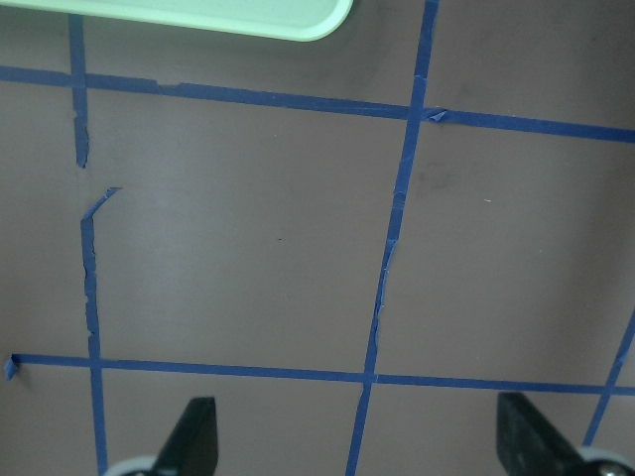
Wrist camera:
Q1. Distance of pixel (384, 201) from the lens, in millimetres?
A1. Around 369 mm

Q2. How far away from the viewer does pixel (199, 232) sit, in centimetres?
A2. Around 36.9 cm

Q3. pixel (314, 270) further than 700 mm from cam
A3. Nope

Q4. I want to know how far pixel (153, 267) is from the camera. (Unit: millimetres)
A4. Around 377 mm

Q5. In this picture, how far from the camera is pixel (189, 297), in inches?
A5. Around 15.3 in

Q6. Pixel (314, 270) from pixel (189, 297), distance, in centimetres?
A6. Around 10.8 cm

